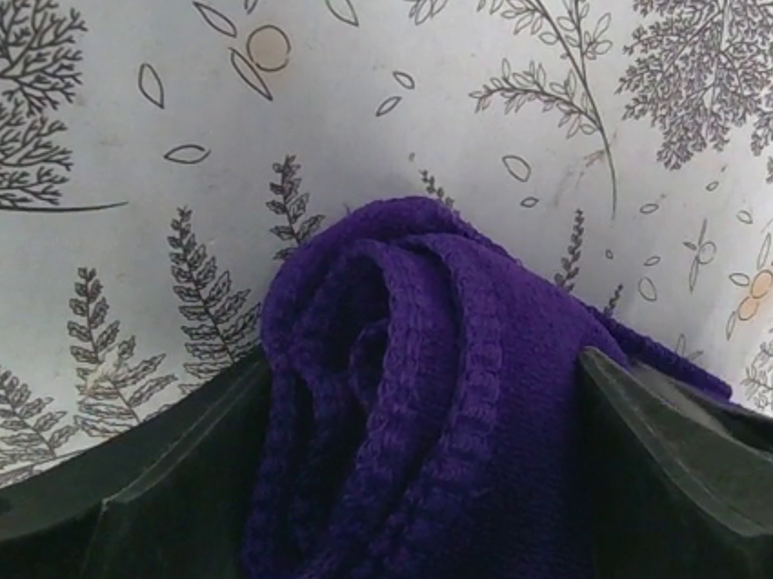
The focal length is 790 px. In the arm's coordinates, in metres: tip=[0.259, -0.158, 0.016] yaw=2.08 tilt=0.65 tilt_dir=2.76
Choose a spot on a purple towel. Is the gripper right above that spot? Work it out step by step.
Purple towel: at (415, 550)
Spot straight below the gripper: (424, 365)
Offset right in the image ~ -0.022 m
Offset up in the image ~ -0.004 m
Image right, in the arm's axes = (cos(yaw), sin(yaw)) = (cos(2.08), sin(2.08)) = (-0.487, 0.873)
Image up, in the arm's axes = (-sin(yaw), cos(yaw)) = (-0.873, -0.487)
Move = offset right * image right + offset up * image up = -0.022 * (-0.487, 0.873) + (-0.004) * (-0.873, -0.487) = (0.014, -0.017) m
Goal = tip + move = (0.259, -0.158) + (0.014, -0.017) = (0.273, -0.175) m
Length of the move = sqrt(0.014**2 + (-0.017)**2) = 0.022 m
Lined up (within 0.02 m)? 0.022 >= 0.02, so no
